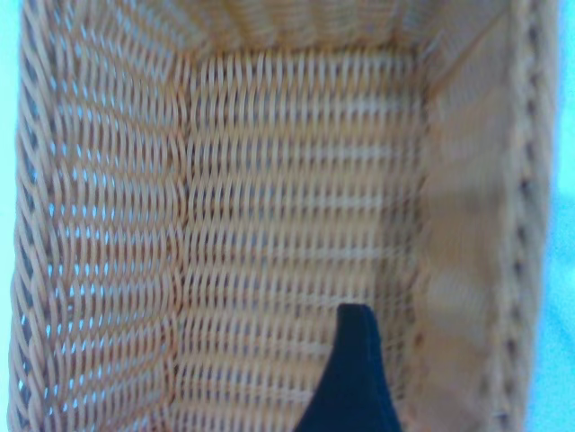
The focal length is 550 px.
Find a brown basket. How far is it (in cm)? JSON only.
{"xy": [287, 225], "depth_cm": 28.7}
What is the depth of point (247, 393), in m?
0.289
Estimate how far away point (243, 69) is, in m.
0.292
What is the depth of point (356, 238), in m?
0.280
